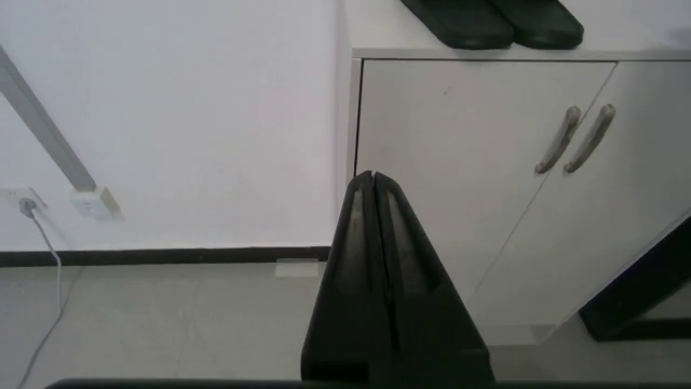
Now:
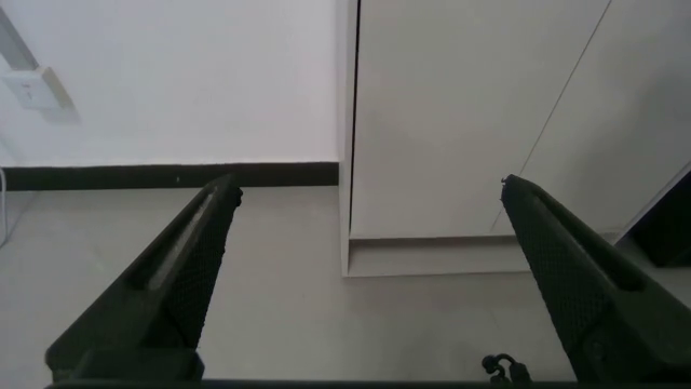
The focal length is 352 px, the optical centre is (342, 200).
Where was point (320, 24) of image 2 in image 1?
[324, 163]
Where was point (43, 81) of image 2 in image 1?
[101, 200]
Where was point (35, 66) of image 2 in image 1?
[94, 188]
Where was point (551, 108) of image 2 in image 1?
[491, 270]
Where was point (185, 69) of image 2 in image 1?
[214, 189]
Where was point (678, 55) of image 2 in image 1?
[576, 246]
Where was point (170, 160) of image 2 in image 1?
[196, 245]
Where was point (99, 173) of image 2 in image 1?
[137, 254]
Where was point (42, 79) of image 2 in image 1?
[100, 198]
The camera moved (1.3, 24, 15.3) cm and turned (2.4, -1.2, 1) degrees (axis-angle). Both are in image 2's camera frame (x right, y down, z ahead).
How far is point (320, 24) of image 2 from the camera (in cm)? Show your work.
In image 1: (324, 163)
Lens distortion: small
Without the rotation = (324, 163) rotated by (-2.4, 1.2, -1) degrees = (331, 178)
Parallax in y = 178 − 24 = 154 px
Pixels from centre = 178 − 200 = -22 px
Depth = (focal length × move down − pixels from centre × move ahead) / parallax = (352 × 24 − (-22) × 15.3) / 154 = (8448 − (-336.6)) / 154 = 8784.6 / 154 = 57.0 cm
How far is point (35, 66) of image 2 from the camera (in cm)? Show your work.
In image 1: (94, 188)
Lens distortion: small
Without the rotation = (94, 188) rotated by (-2.4, 1.2, -1) degrees = (105, 207)
Parallax in y = 207 − 66 = 141 px
Pixels from centre = 207 − 200 = 7 px
Depth = (focal length × move down − pixels from centre × move ahead) / parallax = (352 × 24 − 7 × 15.3) / 141 = (8448 − 107.1) / 141 = 8340.9 / 141 = 59.2 cm
